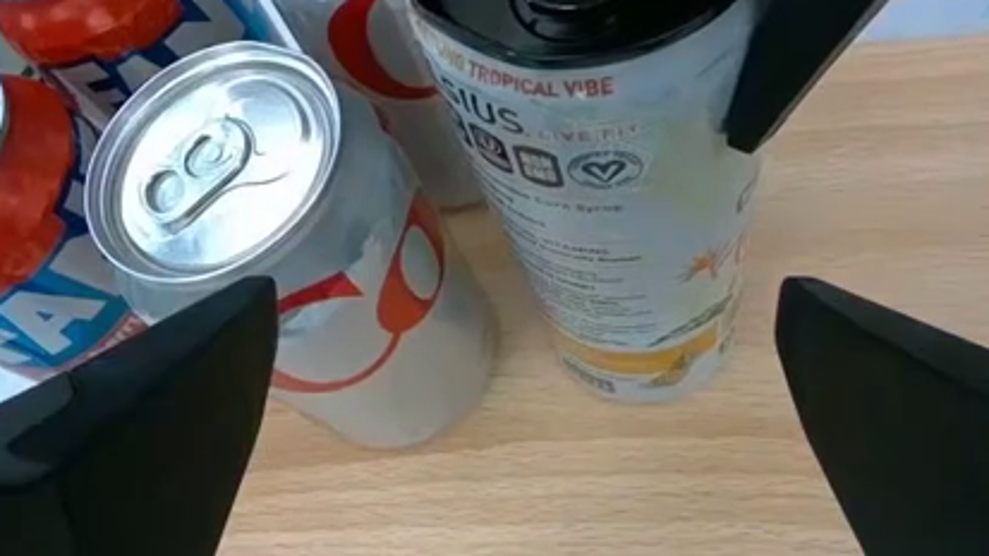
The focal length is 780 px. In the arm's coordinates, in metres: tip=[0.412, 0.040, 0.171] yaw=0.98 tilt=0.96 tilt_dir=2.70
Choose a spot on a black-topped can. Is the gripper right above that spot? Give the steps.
Black-topped can: at (599, 94)
Where the gripper would land: (588, 497)
Error right in the image ≈ 0.014 m
Error up in the image ≈ 0.022 m
Image right, in the arm's axes = (cos(yaw), sin(yaw)) = (cos(0.98), sin(0.98)) = (0.557, 0.830)
Image up, in the arm's axes = (-sin(yaw), cos(yaw)) = (-0.830, 0.557)
Move = error right * image right + error up * image up = 0.014 * (0.557, 0.830) + 0.022 * (-0.830, 0.557) = (-0.010, 0.024) m
Goal = tip + move = (0.412, 0.040) + (-0.010, 0.024) = (0.402, 0.064) m
Length of the move = sqrt((-0.010)^2 + 0.024^2) = 0.026 m
Lined up (within 0.02 m)? 0.026 >= 0.02, so no
